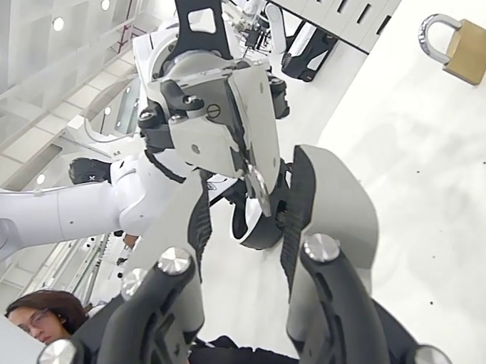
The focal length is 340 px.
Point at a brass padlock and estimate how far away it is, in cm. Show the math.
Position in the image: (470, 45)
Edges: (443, 67), (467, 20)
Size in the image = √((467 - 443)² + (67 - 20)²) = 53 px
Physical size ≈ 4.1 cm
Distance from the camera = focal length × physical size / size in the image = 340 × 4.1 / 53 = 26.3 cm
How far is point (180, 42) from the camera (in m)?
0.261
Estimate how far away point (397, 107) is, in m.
0.390
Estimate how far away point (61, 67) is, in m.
6.010
